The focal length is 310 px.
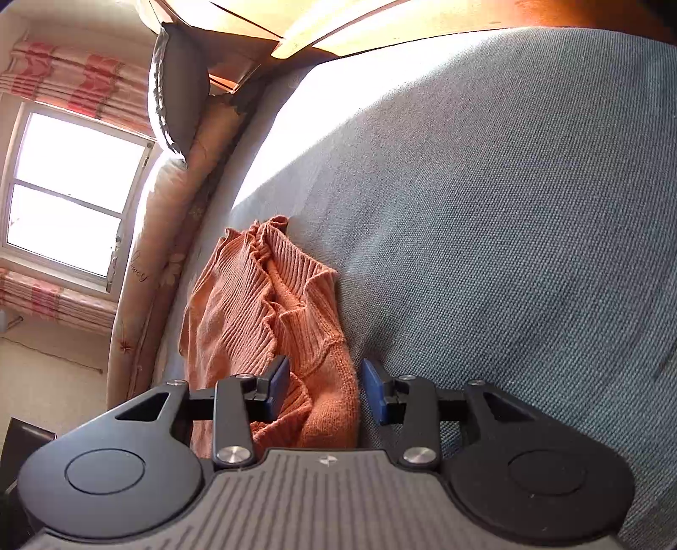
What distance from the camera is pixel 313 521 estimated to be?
0.042m

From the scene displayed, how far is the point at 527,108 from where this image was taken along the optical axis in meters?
0.104

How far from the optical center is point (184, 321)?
45.4 cm

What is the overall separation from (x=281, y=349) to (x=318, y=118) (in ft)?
0.848

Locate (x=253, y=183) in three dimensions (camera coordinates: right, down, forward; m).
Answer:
(-0.116, -0.166, 0.457)

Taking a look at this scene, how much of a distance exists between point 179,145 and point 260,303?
69.4 centimetres

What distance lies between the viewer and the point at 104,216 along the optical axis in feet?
6.928

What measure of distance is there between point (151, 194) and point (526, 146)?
96.1 cm

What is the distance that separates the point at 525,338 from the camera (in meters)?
0.092

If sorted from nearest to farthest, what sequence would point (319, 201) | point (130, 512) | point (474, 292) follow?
point (130, 512)
point (474, 292)
point (319, 201)

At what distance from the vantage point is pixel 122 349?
38.83 inches

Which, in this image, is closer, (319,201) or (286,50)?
(319,201)

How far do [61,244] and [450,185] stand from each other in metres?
3.114

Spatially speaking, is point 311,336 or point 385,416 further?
point 311,336

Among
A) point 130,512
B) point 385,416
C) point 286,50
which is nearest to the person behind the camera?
point 130,512

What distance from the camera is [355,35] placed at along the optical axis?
0.249m

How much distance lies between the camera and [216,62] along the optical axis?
690 millimetres

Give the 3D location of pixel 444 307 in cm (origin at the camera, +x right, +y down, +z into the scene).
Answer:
(4.8, 0.7, 12.5)

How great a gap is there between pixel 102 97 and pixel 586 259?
8.333ft

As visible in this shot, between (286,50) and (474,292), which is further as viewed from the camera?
(286,50)

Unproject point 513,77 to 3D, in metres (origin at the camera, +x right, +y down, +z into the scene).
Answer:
(0.093, -0.108, 0.112)

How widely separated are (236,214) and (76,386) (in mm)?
2718

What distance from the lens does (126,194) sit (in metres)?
2.100
